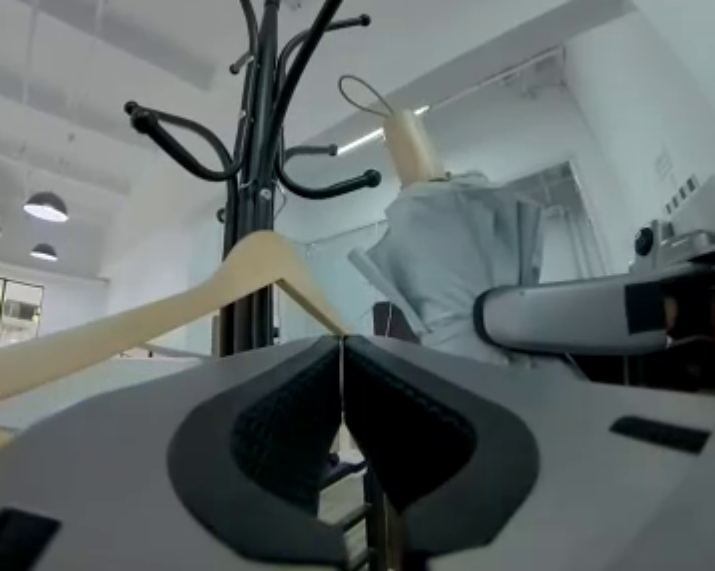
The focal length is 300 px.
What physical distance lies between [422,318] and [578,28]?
1.489 m

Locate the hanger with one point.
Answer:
(102, 336)

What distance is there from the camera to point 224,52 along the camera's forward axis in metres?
2.186

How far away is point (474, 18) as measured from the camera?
0.919m

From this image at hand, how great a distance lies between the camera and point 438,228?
14.0 cm

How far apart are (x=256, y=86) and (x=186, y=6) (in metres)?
2.760

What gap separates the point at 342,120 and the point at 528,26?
3.238ft

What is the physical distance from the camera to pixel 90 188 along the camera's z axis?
3593 millimetres

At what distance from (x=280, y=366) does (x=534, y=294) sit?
0.096 m

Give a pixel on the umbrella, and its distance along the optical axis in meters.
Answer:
(452, 246), 0.138 meters

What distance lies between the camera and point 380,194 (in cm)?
330.8

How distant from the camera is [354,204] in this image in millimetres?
3499

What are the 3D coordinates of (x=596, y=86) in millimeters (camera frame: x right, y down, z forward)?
(1901, -1379, 1647)

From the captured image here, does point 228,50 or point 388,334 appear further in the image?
point 228,50

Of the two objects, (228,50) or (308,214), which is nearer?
(228,50)

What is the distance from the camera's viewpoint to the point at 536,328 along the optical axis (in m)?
0.111

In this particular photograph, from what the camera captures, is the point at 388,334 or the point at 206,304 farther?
the point at 388,334

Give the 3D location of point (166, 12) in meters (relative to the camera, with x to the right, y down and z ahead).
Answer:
(-1.681, -2.233, 1.595)

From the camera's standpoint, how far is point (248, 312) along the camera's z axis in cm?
24.8

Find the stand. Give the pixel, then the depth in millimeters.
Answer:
(268, 86), 294 millimeters
